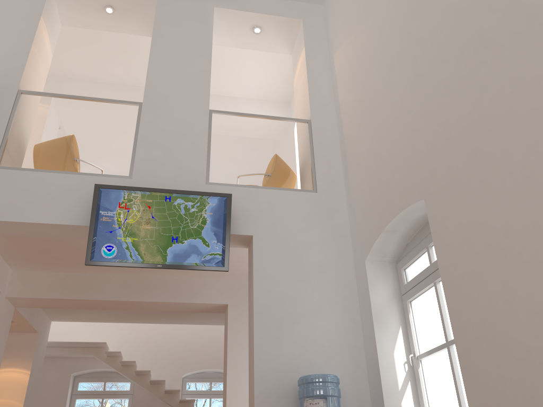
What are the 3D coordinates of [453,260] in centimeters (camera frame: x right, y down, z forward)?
(127, 40, 327)

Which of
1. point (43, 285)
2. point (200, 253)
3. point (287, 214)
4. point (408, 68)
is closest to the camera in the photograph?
point (408, 68)

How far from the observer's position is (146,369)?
33.4 feet

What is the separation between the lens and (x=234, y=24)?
7042mm

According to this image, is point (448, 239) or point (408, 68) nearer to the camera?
point (448, 239)

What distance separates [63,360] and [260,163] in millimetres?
7201

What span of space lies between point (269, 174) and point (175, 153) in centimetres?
112

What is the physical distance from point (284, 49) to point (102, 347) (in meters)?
6.81

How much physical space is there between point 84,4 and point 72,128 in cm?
241

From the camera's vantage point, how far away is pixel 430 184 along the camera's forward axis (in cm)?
365

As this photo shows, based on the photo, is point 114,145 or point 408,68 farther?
point 114,145

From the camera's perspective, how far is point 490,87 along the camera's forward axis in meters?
3.00

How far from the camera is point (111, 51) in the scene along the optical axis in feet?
26.0

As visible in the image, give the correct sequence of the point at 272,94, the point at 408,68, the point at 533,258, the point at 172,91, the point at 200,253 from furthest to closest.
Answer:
1. the point at 272,94
2. the point at 172,91
3. the point at 200,253
4. the point at 408,68
5. the point at 533,258

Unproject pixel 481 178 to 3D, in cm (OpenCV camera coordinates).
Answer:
(135, -16, 302)

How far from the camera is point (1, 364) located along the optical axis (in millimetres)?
8009

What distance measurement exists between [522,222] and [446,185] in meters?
0.84

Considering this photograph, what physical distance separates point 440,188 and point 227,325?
445cm

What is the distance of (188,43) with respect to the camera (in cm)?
631

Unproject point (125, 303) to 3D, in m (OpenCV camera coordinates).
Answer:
(-2.19, 1.50, 7.04)

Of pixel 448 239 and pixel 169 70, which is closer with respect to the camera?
pixel 448 239

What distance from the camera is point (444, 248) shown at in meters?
3.39

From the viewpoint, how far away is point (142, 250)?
4.67 metres
